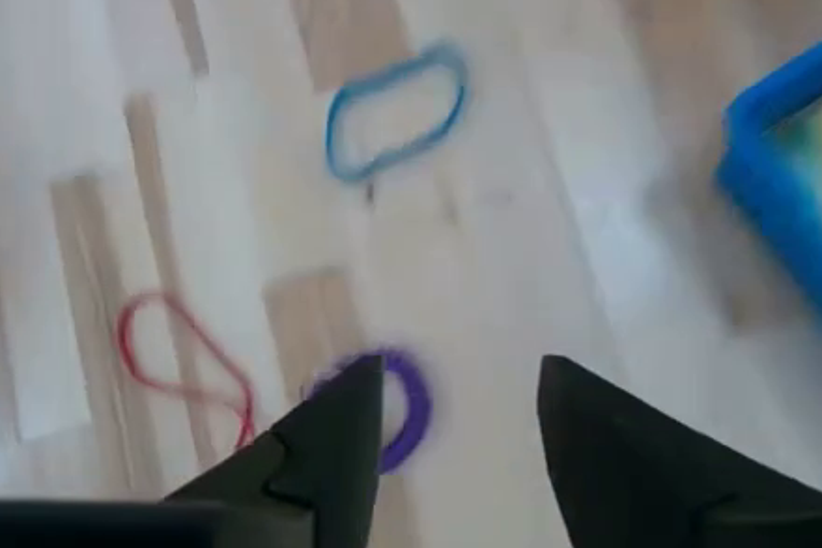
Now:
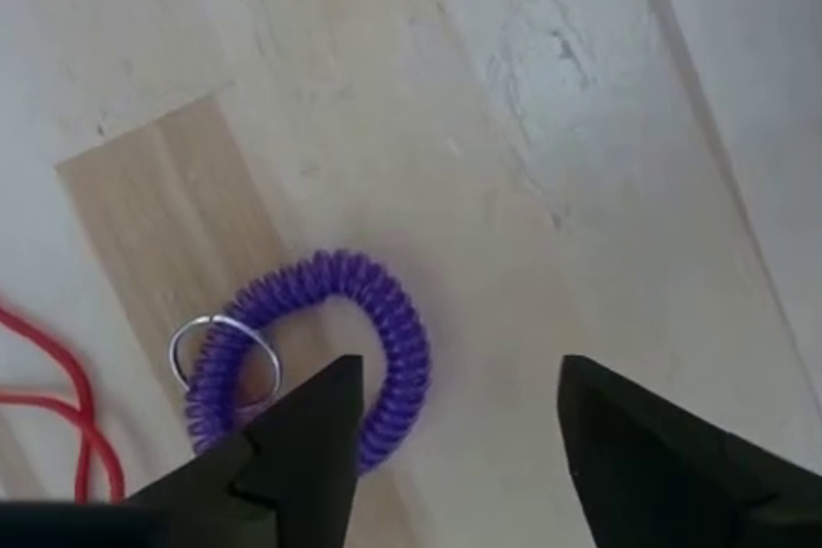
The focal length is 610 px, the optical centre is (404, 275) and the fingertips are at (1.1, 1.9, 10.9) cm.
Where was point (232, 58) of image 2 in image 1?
[356, 249]
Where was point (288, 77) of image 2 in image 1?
[382, 260]
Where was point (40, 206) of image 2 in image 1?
[249, 305]
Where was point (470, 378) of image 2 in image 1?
[456, 425]
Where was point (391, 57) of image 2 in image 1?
[434, 256]
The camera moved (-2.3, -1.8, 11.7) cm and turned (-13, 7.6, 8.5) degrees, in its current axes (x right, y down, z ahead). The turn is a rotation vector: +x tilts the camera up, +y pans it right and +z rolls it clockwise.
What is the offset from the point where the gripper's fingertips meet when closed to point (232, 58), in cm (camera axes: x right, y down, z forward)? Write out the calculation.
Match in image 1: (356, 249)
Lens distortion: small
With the camera's turn undone = (356, 249) rotated by (13, -7.6, -8.5) degrees = (256, 119)
Disparity in y = 119 − 58 = 61 px
Pixels from centre = 119 − 275 = -156 px
Depth = (focal length × move down − pixels from centre × move ahead) / disparity = (610 × (-1.8) − (-156) × 11.7) / 61 = (-1098 − (-1825.2)) / 61 = 727.2 / 61 = 11.9 cm
Right of the camera = (x − centre x) × depth / focal length = (232 − 404) × 11.9 / 610 = -3.4 cm
Down from the camera = (y − centre y) × depth / focal length = (58 − 275) × 11.9 / 610 = -4.2 cm
From the fingertips = (right, down, depth) − fingertips = (-3.4, -4.2, 11.9) − (1.1, 1.9, 10.9) = (-4.5, -6.1, 1.0) cm
Between the fingers? no
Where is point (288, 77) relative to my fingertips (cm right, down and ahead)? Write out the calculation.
Match in image 1: (382, 260)
Lens distortion: small
With the camera's turn undone = (382, 260) rotated by (13, -7.6, -8.5) degrees = (285, 127)
Disparity in y = 127 − 77 = 50 px
Pixels from centre = 127 − 275 = -148 px
Depth = (focal length × move down − pixels from centre × move ahead) / disparity = (610 × (-1.8) − (-148) × 11.7) / 50 = (-1098 − (-1731.6)) / 50 = 633.6 / 50 = 12.7 cm
Right of the camera = (x − centre x) × depth / focal length = (288 − 404) × 12.7 / 610 = -2.4 cm
Down from the camera = (y − centre y) × depth / focal length = (77 − 275) × 12.7 / 610 = -4.1 cm
From the fingertips = (right, down, depth) − fingertips = (-2.4, -4.1, 12.7) − (1.1, 1.9, 10.9) = (-3.5, -6.0, 1.8) cm
Between the fingers? no
